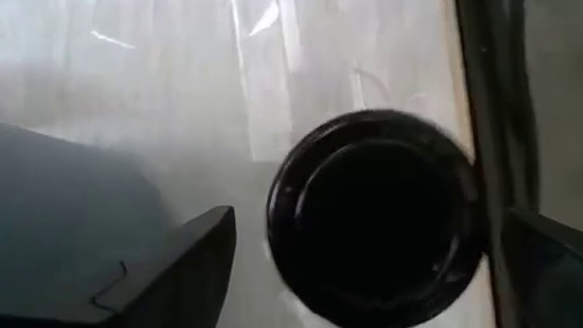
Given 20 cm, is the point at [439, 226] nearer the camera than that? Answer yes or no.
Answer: yes
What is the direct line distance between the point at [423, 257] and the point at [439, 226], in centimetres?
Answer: Close to 0.7 cm.
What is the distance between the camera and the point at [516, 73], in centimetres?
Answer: Around 18.0 cm.
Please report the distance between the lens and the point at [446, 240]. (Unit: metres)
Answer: It's 0.085 m away.
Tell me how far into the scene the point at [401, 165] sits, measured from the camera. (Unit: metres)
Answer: The camera is 0.089 m from the point at [401, 165].
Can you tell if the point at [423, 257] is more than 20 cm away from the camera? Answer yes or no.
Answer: no
